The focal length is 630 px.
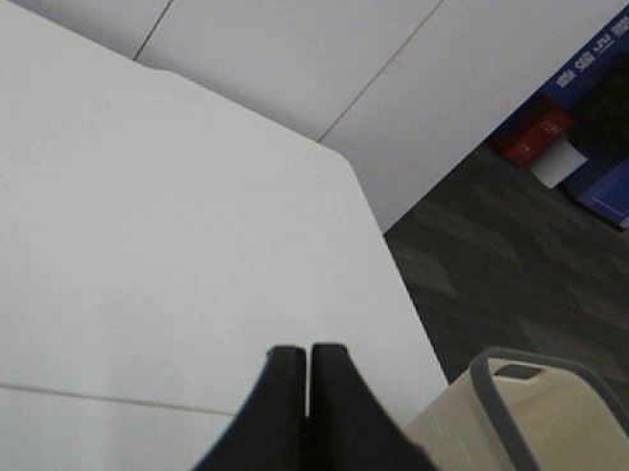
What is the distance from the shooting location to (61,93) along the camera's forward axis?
0.79 metres

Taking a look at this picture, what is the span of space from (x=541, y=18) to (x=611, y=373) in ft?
9.30

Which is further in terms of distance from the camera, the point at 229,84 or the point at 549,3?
the point at 549,3

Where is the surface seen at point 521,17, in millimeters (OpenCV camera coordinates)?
(391, -413, 1200)

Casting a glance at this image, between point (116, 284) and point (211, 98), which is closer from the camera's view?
point (116, 284)

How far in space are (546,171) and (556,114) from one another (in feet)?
1.98

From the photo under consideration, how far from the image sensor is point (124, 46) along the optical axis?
38.53 inches

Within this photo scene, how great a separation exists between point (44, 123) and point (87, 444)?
39.9 cm

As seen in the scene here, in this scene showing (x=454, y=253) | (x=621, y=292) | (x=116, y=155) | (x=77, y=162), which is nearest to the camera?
(x=77, y=162)

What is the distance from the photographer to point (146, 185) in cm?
77.7

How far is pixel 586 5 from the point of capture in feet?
4.06

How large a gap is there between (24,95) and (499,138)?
5.00m

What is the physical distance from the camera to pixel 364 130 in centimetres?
128.9

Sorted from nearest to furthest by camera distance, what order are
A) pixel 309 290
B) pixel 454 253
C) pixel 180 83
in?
pixel 309 290, pixel 180 83, pixel 454 253

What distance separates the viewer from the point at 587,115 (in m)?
5.21

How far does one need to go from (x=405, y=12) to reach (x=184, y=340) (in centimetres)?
73.8

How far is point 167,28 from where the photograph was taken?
97.7cm

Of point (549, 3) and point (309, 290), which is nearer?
point (309, 290)

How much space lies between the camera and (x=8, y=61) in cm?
76.7

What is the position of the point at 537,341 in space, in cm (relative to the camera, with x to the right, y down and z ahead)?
(110.9, 52.6, 317.5)

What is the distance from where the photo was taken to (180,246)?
740 millimetres

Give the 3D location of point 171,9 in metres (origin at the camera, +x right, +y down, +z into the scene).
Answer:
(-0.218, -0.345, 0.957)

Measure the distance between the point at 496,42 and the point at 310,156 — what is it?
437mm
